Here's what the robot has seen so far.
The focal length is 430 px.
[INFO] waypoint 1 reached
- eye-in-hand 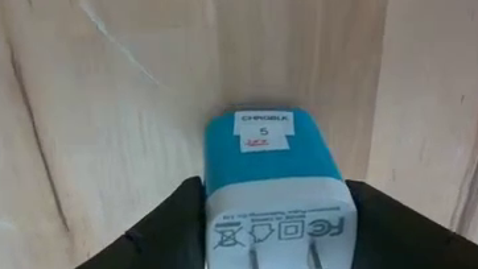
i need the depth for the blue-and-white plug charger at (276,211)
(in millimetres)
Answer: ~90 millimetres.
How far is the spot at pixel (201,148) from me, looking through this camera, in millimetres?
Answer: ~127 millimetres.
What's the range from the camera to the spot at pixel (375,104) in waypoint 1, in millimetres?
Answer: ~126 millimetres.
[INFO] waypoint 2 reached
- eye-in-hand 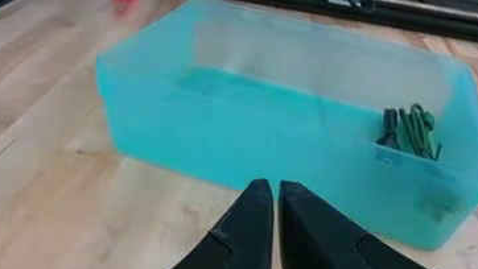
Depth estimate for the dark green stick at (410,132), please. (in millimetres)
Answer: ~355 millimetres.
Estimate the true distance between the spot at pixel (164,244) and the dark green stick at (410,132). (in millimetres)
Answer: ~225 millimetres.
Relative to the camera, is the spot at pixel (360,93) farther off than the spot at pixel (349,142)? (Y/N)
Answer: Y.
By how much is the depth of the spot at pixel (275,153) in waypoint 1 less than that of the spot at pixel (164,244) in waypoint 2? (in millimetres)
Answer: 139 millimetres.
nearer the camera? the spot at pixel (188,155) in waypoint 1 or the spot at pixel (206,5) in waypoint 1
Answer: The spot at pixel (206,5) in waypoint 1.
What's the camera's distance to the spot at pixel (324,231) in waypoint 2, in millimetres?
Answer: ~77 millimetres.
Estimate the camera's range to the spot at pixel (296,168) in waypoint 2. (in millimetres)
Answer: ~261 millimetres.
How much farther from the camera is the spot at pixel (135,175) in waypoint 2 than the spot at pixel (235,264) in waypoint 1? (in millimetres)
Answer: 193 millimetres.
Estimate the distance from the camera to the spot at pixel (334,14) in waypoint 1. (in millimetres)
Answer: ~110 millimetres.
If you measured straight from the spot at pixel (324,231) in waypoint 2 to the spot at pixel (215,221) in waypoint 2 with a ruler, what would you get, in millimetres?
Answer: ~191 millimetres.
